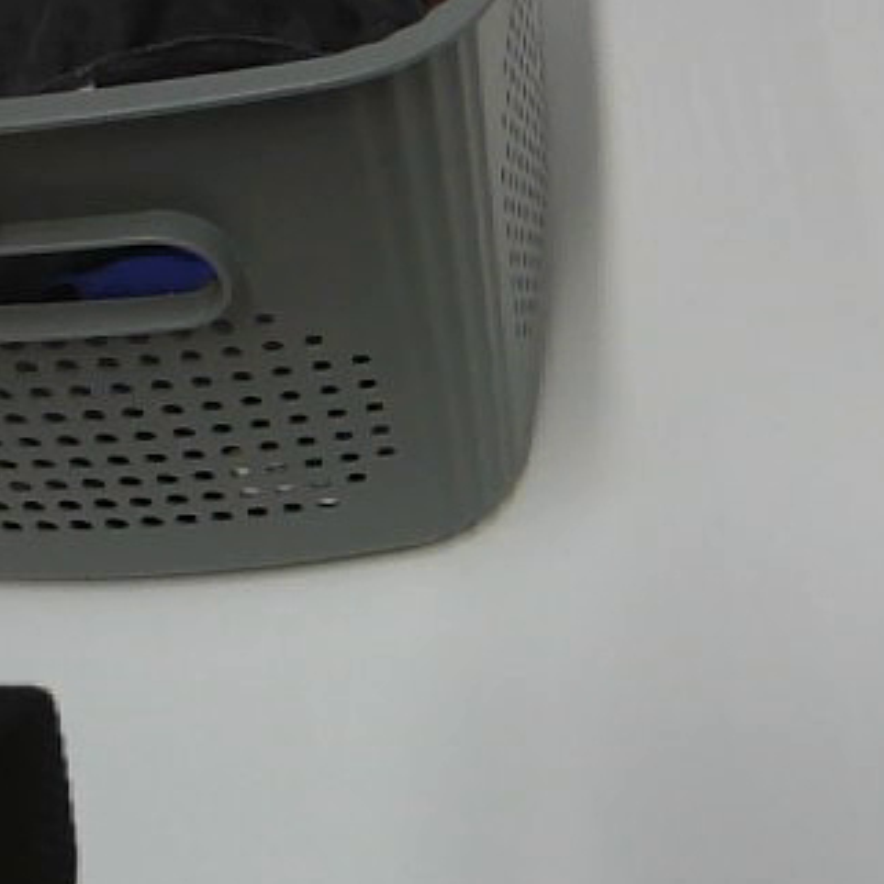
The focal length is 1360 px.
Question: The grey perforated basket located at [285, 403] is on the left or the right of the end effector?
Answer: Relative to my fingers, the grey perforated basket located at [285, 403] is on my left.

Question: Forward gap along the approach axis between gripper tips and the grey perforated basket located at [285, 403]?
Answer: Moving straight along its axis, the tool tip reaches the level of the grey perforated basket located at [285, 403] after 9.8 inches.

